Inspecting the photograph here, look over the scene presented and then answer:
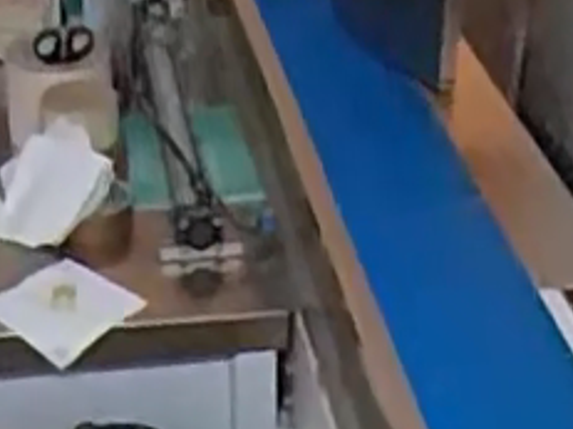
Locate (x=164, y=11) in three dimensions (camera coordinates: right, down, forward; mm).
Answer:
(-153, -255, 1752)

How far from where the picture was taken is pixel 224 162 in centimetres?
152.5

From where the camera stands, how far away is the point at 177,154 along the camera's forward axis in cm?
138.8

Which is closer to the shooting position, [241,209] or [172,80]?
[241,209]

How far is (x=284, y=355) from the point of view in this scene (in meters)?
1.322

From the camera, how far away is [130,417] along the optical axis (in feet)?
4.566

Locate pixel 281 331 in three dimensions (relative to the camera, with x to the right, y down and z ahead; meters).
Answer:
(-0.005, 0.108, 1.301)

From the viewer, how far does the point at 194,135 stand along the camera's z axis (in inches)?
61.58

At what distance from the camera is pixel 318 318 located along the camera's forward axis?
1.278m

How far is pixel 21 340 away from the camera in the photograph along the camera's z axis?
49.46 inches

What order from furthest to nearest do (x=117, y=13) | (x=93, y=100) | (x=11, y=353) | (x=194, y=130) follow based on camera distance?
1. (x=117, y=13)
2. (x=194, y=130)
3. (x=93, y=100)
4. (x=11, y=353)

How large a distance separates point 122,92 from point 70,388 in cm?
31.7

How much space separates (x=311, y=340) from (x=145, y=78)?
0.543 meters

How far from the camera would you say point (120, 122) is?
1423mm

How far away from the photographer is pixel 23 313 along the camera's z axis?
126.6 centimetres

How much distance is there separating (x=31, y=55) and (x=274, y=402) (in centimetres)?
47.4

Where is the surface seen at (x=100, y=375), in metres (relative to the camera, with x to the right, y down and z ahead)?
(-0.183, 0.158, 1.366)

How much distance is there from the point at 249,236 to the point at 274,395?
19.1cm

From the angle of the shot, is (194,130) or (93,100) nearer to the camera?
(93,100)

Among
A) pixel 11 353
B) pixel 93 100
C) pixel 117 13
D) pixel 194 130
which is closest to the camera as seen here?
pixel 11 353

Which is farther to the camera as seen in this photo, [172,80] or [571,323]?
[172,80]

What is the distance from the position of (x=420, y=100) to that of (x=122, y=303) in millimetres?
595

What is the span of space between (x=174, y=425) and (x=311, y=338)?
0.192 m
